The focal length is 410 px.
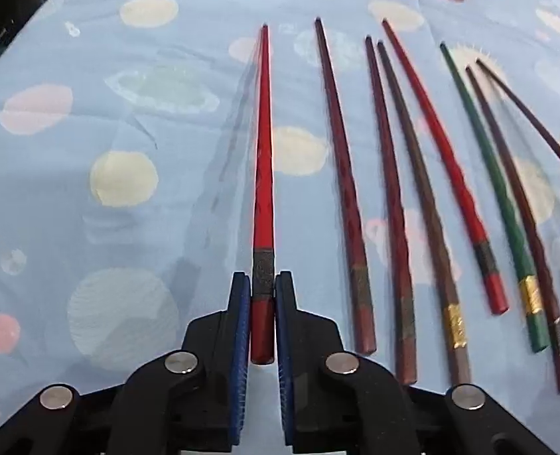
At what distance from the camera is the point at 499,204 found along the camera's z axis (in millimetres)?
215

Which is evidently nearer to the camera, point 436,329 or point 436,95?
point 436,329

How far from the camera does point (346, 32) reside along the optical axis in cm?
27.8

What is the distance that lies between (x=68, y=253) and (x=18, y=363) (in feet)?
0.186

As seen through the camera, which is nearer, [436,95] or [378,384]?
[378,384]

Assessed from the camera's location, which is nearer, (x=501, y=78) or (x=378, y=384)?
(x=378, y=384)

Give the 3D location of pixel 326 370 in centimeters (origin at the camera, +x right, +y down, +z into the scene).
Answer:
(1.0, 3.0, 8.1)

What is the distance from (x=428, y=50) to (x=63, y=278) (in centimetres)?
29.3

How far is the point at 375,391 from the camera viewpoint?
7.5 centimetres

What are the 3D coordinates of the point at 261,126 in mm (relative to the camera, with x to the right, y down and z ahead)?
(-10, -53, 210)

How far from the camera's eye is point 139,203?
0.611 ft

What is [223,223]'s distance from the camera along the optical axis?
0.188 meters

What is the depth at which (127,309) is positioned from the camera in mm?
162

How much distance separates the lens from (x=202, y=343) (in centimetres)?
9.1

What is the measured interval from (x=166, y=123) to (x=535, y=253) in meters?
0.221

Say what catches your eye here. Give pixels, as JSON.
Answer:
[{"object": "bright red lacquered chopstick", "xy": [263, 157]}, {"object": "gold band", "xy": [456, 327]}, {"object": "black band", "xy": [486, 257]}]

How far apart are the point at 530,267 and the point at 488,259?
0.098ft

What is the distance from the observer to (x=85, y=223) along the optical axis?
17.7cm
